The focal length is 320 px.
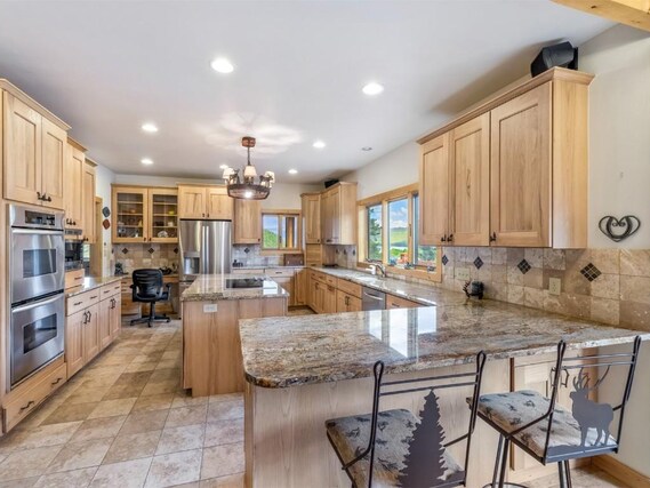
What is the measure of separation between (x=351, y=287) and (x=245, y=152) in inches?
91.9

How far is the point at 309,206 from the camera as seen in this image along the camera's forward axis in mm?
6464

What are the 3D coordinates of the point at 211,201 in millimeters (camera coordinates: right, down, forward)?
(-2036, -762, 5713)

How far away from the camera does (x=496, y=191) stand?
2.24 m

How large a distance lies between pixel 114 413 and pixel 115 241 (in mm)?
3778

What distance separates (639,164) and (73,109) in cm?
428

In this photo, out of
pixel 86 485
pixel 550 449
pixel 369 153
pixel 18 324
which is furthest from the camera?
pixel 369 153

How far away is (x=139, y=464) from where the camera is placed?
199cm

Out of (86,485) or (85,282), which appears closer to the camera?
(86,485)

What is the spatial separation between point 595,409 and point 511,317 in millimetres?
867

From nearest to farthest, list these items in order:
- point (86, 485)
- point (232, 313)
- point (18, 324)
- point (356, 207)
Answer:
point (86, 485) → point (18, 324) → point (232, 313) → point (356, 207)

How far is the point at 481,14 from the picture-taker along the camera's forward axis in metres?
1.74

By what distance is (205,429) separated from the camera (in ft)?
7.82

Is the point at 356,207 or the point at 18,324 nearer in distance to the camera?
the point at 18,324

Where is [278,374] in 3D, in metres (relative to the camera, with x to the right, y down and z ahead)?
(-0.16, 0.44, 1.09)

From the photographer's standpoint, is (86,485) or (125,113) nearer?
(86,485)

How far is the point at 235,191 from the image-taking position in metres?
3.52

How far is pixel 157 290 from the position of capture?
5.04 meters

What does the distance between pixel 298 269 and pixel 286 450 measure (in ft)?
16.1

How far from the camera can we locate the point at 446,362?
1.24 m

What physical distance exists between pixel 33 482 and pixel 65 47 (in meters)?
2.64

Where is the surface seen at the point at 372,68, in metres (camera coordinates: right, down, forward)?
(0.34, -1.25, 2.27)

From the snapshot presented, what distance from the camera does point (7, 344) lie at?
210cm
